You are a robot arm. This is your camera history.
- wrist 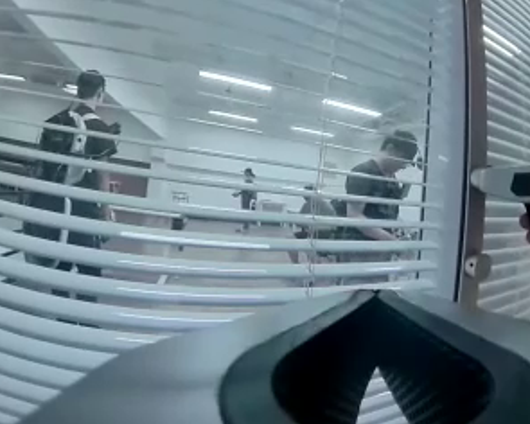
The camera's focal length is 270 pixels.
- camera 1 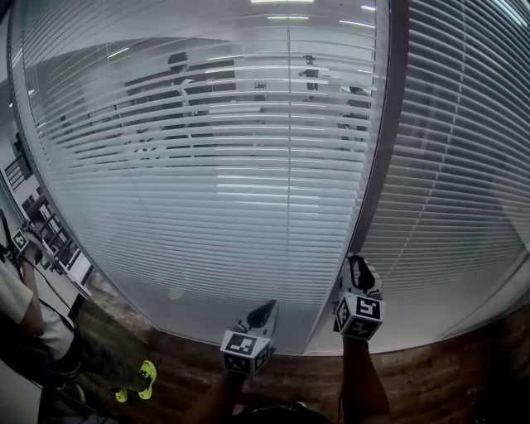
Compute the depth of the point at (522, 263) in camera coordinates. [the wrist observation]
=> Roughly 10 inches
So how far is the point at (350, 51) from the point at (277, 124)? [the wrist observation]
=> Roughly 4 inches
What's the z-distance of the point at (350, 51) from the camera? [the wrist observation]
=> Roughly 8 inches
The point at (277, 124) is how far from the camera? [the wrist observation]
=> Roughly 9 inches
